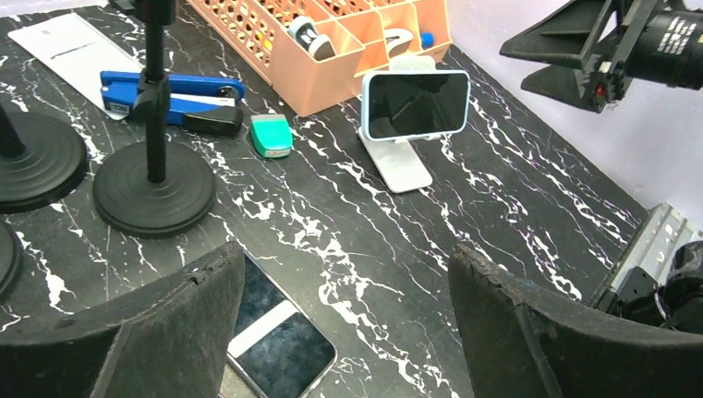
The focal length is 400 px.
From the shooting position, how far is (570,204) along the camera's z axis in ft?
1.948

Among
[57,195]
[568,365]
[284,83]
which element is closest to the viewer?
[568,365]

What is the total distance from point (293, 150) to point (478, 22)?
0.483 meters

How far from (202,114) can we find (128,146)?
0.273 feet

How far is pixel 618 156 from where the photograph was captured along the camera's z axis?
26.27 inches

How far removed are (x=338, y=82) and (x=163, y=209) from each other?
0.887 ft

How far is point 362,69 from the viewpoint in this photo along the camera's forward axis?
590mm

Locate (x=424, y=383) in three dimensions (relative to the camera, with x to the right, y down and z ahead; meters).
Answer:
(0.069, 0.174, 0.373)

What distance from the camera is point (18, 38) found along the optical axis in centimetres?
45.4

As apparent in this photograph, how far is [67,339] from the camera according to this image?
0.060m

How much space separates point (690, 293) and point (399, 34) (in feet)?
1.609

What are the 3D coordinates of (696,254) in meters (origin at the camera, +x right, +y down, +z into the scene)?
(0.359, 0.057, 0.409)

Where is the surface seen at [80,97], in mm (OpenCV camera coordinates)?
(-301, -113, 440)

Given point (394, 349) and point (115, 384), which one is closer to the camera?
point (115, 384)

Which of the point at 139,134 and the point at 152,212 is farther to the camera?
the point at 139,134

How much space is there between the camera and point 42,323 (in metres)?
0.308

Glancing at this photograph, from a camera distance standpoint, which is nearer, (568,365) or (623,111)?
(568,365)

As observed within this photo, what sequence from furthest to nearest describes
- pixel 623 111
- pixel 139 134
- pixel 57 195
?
pixel 623 111
pixel 139 134
pixel 57 195

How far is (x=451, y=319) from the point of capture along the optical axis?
1.380ft

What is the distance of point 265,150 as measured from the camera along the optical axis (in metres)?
0.458

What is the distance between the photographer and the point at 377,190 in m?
0.493

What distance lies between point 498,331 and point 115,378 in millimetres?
83

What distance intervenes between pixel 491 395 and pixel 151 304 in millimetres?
87
